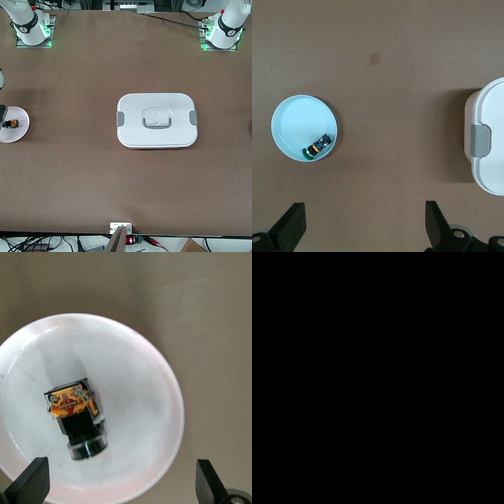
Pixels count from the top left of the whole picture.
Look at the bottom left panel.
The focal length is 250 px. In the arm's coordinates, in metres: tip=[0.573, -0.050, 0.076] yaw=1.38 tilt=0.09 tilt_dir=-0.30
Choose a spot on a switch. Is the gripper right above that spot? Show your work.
Switch: pixel (76, 418)
Spot straight below the gripper: (130, 420)
Offset right in the picture ≈ -0.044 m
Offset up in the picture ≈ 0.012 m
Picture right, in the arm's axes = (cos(yaw), sin(yaw)) = (cos(1.38), sin(1.38)) = (0.190, 0.982)
Picture up, in the arm's axes = (-sin(yaw), cos(yaw)) = (-0.982, 0.190)
Move = offset right * picture right + offset up * picture up = -0.044 * (0.190, 0.982) + 0.012 * (-0.982, 0.190) = (-0.020, -0.041) m
Goal = tip + move = (0.573, -0.050) + (-0.020, -0.041) = (0.553, -0.091) m
Distance to move = sqrt((-0.020)^2 + (-0.041)^2) = 0.046 m
Lined up (within 0.02 m)? 0.046 >= 0.02, so no
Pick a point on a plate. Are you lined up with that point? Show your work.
Plate: pixel (159, 380)
Spot straight below the gripper: (130, 420)
Offset right in the picture ≈ 0.028 m
Offset up in the picture ≈ 0.040 m
Picture right, in the arm's axes = (cos(yaw), sin(yaw)) = (cos(1.38), sin(1.38)) = (0.190, 0.982)
Picture up, in the arm's axes = (-sin(yaw), cos(yaw)) = (-0.982, 0.190)
Move = offset right * picture right + offset up * picture up = 0.028 * (0.190, 0.982) + 0.040 * (-0.982, 0.190) = (-0.034, 0.035) m
Goal = tip + move = (0.573, -0.050) + (-0.034, 0.035) = (0.539, -0.015) m
Distance to move = sqrt((-0.034)^2 + 0.035^2) = 0.049 m
Lined up (within 0.02 m)? 0.049 >= 0.02, so no
